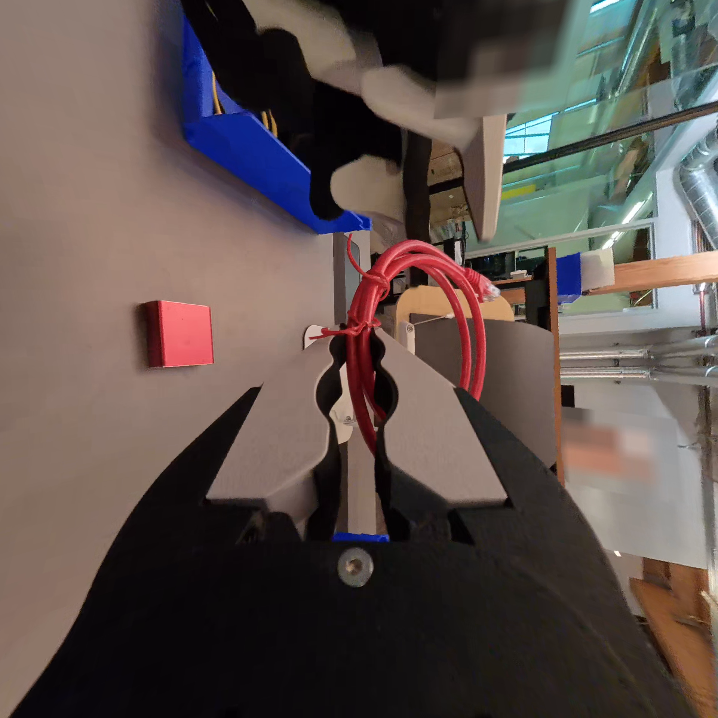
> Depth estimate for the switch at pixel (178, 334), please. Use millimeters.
I'd estimate 299 mm.
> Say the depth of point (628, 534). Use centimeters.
Estimated at 365.7 cm.
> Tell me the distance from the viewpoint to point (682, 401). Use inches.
Looks like 136.9 in.
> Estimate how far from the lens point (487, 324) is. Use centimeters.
53.1 cm or so.
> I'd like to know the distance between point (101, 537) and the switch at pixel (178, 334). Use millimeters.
186 mm
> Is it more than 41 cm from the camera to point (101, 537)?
no
